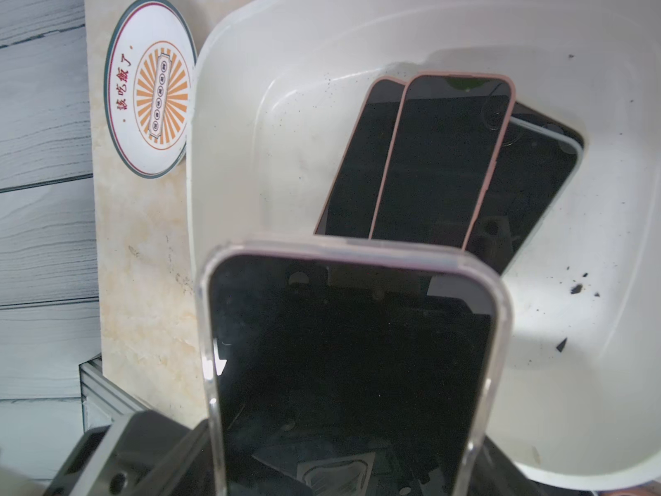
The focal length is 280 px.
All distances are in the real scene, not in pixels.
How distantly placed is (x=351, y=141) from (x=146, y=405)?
556 millimetres

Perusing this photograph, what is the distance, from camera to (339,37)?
0.759ft

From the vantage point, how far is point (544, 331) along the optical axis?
8.13 inches

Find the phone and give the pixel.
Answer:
(349, 364)

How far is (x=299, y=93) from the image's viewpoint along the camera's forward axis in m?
0.28

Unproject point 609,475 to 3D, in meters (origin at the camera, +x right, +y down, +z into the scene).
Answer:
(0.147, 0.111, 0.138)

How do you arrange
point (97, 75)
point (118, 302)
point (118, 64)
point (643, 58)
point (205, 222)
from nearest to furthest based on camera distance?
1. point (643, 58)
2. point (205, 222)
3. point (118, 64)
4. point (97, 75)
5. point (118, 302)

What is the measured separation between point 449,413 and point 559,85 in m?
0.22

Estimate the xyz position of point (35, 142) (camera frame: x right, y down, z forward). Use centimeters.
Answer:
(-46.4, -15.4, 45.2)

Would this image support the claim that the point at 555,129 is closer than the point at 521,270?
Yes

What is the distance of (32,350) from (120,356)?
150 mm

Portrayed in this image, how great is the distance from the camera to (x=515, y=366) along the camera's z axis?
216mm

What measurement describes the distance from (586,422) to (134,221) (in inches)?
22.40

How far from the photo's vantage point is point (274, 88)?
11.04 inches

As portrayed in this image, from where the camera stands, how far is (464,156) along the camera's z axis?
19.1 centimetres

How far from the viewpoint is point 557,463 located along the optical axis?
0.15m

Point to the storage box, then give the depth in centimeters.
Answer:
(628, 301), 18.4 centimeters

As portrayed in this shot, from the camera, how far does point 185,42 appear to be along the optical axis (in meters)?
0.33

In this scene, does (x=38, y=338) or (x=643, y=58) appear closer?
(x=643, y=58)
